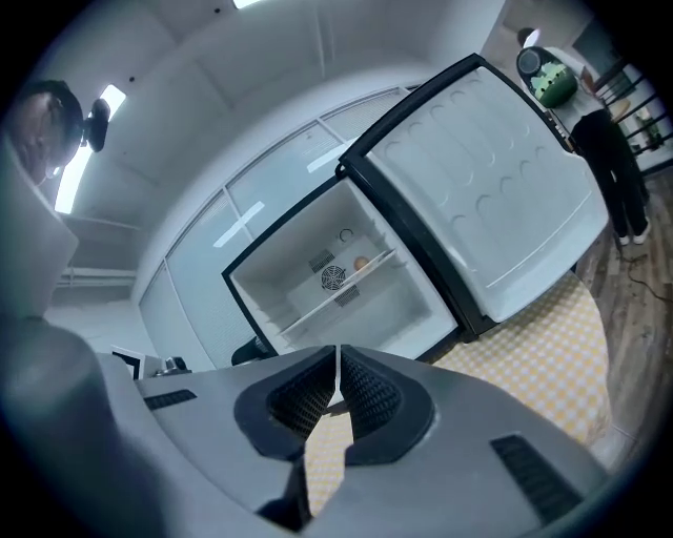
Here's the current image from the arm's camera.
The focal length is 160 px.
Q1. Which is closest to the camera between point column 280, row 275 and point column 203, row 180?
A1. point column 280, row 275

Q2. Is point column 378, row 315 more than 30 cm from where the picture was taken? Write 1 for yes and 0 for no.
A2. 1

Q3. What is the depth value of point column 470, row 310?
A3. approximately 24.7 cm

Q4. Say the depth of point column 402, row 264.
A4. approximately 36.9 cm

